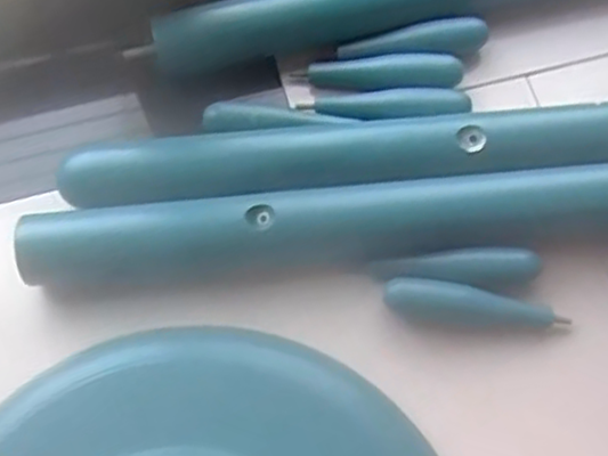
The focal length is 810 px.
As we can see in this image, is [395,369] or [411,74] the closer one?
[395,369]

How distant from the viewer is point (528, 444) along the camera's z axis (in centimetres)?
59.4

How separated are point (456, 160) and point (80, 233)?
28.7 cm

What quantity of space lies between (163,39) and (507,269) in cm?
32.8

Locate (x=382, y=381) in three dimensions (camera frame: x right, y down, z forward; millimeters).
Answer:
(59, 116, 612)

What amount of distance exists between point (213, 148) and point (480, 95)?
0.24m

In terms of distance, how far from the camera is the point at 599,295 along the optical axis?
61.7 centimetres

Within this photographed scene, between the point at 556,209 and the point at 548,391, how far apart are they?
0.14m

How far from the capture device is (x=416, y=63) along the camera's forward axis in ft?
2.20

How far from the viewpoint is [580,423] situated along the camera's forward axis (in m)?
0.60

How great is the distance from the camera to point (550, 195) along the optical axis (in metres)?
0.62

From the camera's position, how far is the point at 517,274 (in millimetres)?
616

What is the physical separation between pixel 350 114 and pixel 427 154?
0.08 meters

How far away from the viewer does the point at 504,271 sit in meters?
0.62

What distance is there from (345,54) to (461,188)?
161 millimetres

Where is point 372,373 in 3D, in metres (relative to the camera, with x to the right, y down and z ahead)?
(0.052, 0.110, 0.612)

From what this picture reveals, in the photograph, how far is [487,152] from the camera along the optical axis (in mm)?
620

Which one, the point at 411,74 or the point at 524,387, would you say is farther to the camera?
the point at 411,74

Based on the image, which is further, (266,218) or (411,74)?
(411,74)

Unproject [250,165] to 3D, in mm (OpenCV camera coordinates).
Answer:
(-42, -49, 637)

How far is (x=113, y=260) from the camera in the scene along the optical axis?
1.996 ft
